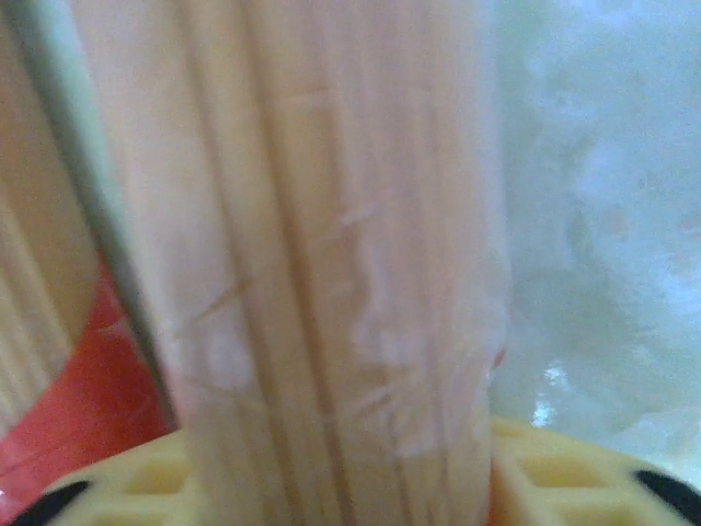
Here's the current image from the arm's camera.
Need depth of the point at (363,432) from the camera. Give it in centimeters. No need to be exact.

6

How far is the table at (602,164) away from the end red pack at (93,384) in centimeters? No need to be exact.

11

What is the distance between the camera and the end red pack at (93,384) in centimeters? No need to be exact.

9

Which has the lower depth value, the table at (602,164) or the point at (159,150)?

point at (159,150)

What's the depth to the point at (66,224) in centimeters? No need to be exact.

9

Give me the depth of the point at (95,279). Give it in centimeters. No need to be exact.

9

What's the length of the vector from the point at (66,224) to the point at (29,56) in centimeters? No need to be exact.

3

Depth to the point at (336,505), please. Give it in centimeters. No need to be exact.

6

